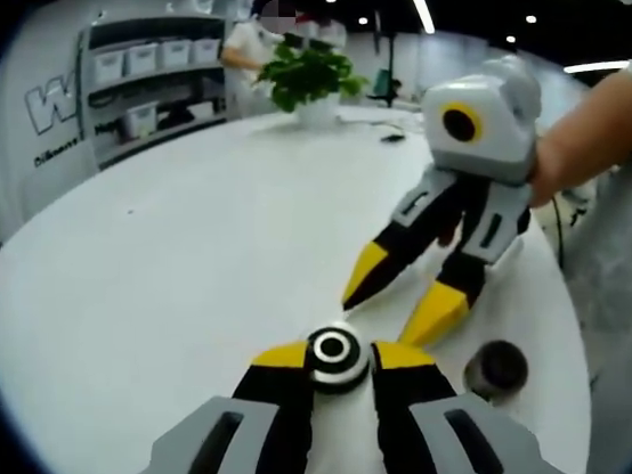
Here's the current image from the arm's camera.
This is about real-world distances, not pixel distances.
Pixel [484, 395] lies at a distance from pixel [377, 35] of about 230.1 cm.
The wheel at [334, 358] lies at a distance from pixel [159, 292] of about 16.4 cm.
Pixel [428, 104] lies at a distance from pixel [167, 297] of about 24.6 cm.
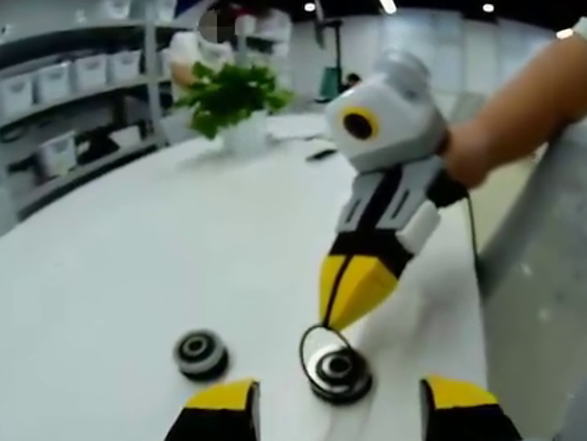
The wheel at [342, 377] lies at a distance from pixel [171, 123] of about 143.4 cm.
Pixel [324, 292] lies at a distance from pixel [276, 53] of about 491.6 cm.
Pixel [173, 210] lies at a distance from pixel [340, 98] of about 42.1 cm.
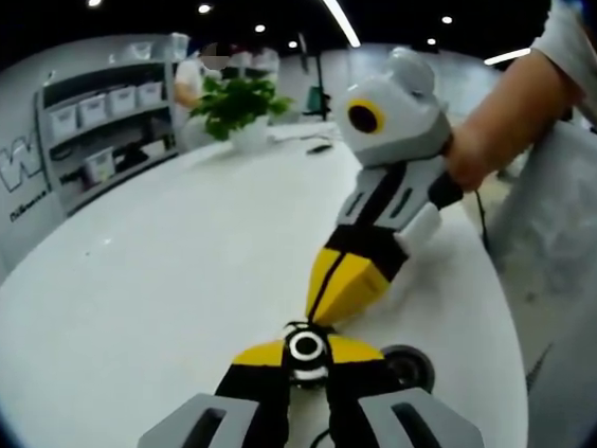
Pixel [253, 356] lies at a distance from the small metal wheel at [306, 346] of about 4.0 cm.
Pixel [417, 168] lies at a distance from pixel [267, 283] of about 15.2 cm.
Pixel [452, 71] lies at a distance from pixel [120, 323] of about 578.4 cm.
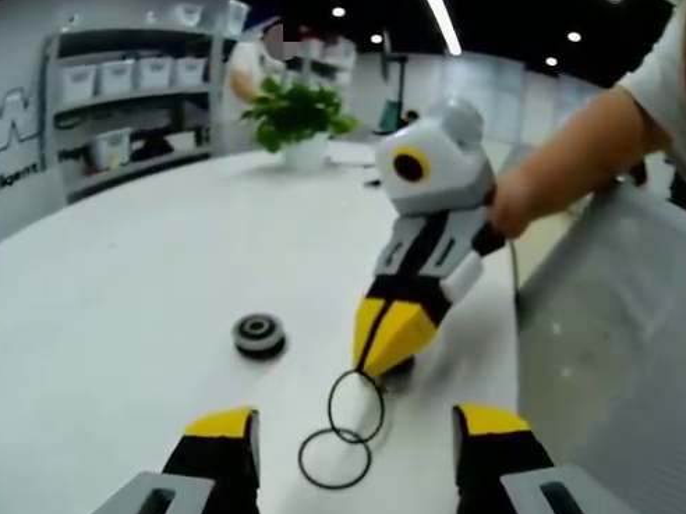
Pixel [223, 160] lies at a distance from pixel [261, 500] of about 129.5 cm.
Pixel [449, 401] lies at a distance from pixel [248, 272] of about 25.9 cm.
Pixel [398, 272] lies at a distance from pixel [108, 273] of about 38.4 cm.
